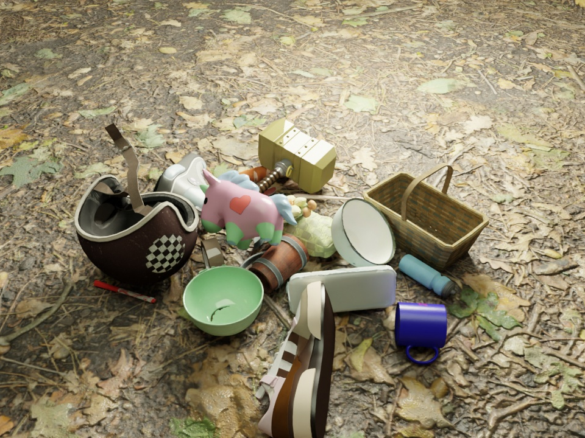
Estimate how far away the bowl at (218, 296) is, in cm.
106.4
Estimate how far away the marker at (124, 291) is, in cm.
113.4
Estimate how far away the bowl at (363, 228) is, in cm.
117.1
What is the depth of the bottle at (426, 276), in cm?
115.3
